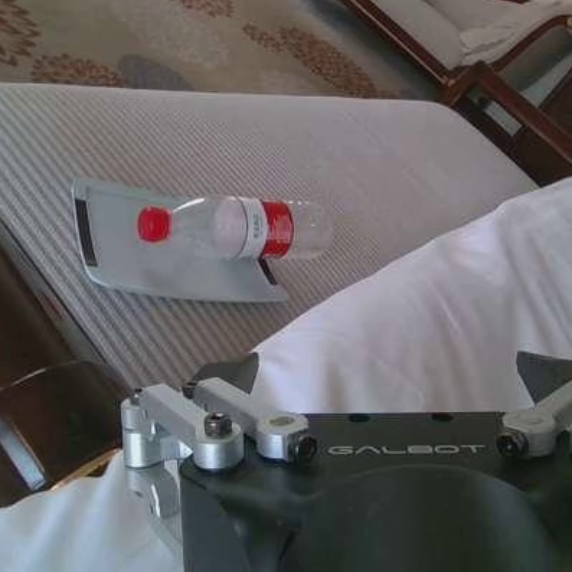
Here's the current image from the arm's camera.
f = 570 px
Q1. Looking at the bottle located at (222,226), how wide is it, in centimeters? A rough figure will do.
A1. Approximately 6 centimeters.

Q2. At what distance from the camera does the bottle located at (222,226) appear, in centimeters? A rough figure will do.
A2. Close to 55 centimeters.

